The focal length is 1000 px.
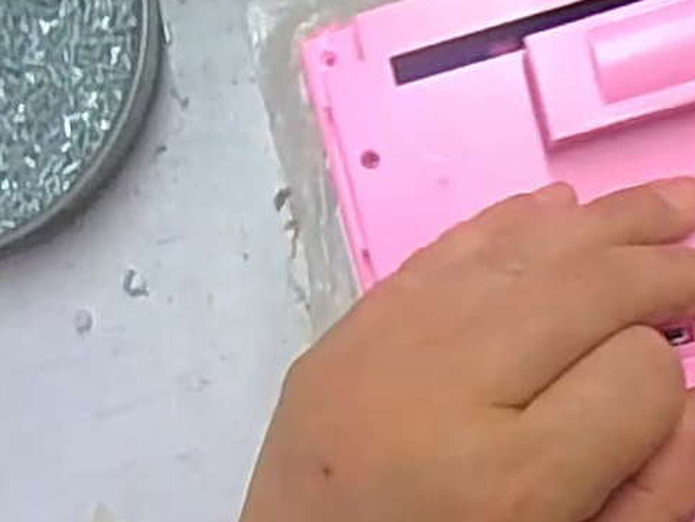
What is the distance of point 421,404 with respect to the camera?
18.7cm

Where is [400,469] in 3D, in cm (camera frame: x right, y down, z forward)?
(1.0, 3.9, 18.3)

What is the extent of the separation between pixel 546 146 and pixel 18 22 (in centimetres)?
17.3

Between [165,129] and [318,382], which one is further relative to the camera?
[165,129]

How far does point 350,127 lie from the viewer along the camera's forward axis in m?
0.244

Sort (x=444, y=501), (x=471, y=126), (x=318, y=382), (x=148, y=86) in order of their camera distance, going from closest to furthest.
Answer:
(x=444, y=501) → (x=318, y=382) → (x=471, y=126) → (x=148, y=86)

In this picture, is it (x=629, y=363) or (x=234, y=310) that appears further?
(x=234, y=310)

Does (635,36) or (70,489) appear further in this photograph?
(70,489)

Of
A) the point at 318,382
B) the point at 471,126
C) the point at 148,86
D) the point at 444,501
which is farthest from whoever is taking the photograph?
the point at 148,86

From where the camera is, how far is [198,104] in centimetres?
31.2

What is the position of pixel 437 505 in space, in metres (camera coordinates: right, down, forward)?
(0.016, 0.044, 0.179)

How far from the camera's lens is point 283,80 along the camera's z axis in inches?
10.71

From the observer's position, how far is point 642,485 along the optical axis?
0.204 m

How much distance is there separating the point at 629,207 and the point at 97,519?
19.4 cm

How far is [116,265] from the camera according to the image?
317mm

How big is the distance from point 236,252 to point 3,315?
0.259ft

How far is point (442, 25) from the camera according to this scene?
0.788ft

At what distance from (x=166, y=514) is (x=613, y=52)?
19.4 cm

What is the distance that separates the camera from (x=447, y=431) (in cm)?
18.3

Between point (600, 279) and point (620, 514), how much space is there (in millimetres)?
50

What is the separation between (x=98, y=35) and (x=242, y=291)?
89 mm

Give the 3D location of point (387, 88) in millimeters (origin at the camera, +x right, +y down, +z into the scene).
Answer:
(10, -41, 243)

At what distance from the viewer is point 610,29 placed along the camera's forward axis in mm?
220
